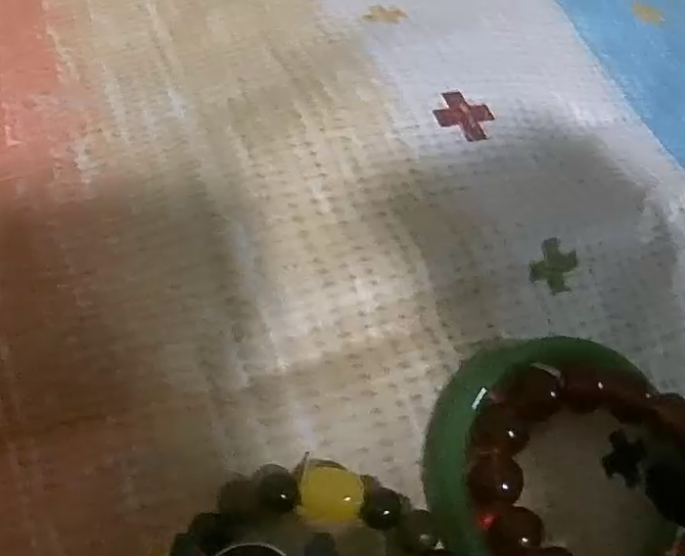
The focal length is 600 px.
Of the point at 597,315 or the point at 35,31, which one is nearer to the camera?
the point at 597,315

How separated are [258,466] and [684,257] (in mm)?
144

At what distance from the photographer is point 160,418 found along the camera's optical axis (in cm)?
13.3

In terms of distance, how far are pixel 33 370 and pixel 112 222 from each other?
1.81 inches

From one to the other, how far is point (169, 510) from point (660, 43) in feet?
0.910

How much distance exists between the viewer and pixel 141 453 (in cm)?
12.8

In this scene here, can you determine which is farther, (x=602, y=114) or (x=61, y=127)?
(x=602, y=114)

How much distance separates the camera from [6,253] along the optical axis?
0.146 meters

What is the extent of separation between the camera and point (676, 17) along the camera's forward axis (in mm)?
260

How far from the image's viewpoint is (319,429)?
13.6cm

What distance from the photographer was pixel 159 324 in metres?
0.143

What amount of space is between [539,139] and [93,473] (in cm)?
16.5

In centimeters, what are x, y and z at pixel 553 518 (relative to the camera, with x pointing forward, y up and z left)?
(13.4, -5.6, -5.4)

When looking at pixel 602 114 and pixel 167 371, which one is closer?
pixel 167 371

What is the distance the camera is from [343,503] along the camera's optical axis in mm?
125

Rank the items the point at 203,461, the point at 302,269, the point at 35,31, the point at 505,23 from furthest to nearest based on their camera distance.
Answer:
the point at 505,23 → the point at 35,31 → the point at 302,269 → the point at 203,461

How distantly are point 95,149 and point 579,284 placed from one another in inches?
5.72

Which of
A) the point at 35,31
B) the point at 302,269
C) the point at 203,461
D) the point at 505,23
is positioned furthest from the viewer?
the point at 505,23

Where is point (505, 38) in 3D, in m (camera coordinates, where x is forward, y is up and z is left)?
(0.216, 0.094, -0.064)

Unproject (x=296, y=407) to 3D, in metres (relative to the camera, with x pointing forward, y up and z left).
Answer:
(0.138, -0.030, 0.010)

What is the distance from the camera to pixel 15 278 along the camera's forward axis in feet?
0.467

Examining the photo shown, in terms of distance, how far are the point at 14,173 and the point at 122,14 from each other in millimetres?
81

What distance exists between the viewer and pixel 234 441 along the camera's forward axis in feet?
0.435
